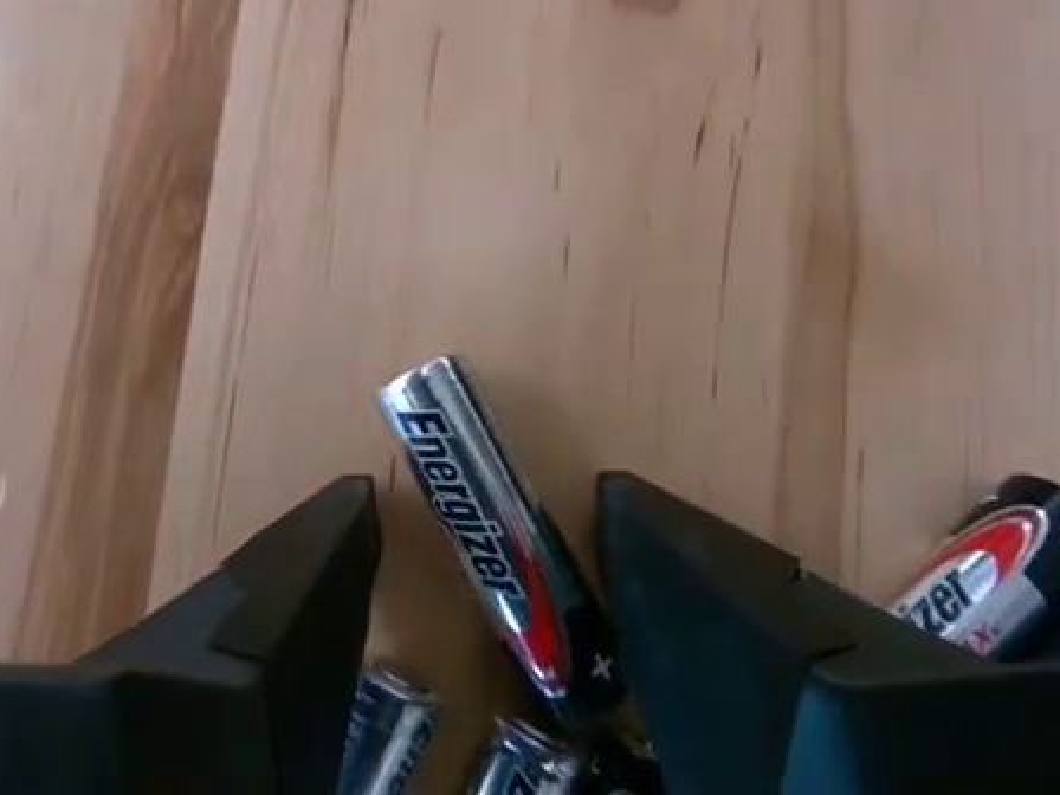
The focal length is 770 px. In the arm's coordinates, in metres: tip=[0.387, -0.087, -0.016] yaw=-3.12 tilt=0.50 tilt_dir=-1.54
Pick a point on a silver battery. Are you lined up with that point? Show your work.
Silver battery: pixel (483, 524)
Spot straight below the gripper: (495, 509)
Offset right in the picture: about -0.003 m
Offset up in the picture: about -0.001 m
Picture right, in the arm's axes = (cos(yaw), sin(yaw)) = (cos(-3.12), sin(-3.12)) = (-1.000, -0.022)
Picture up, in the arm's axes = (-sin(yaw), cos(yaw)) = (0.022, -1.000)
Move = offset right * picture right + offset up * picture up = -0.003 * (-1.000, -0.022) + (-0.001) * (0.022, -1.000) = (0.003, 0.001) m
New position = tip + move = (0.387, -0.087) + (0.003, 0.001) = (0.390, -0.086) m
Length of the move = sqrt(0.003^2 + 0.001^2) = 0.003 m
Lined up (within 0.02 m)? 0.003 < 0.02, so yes
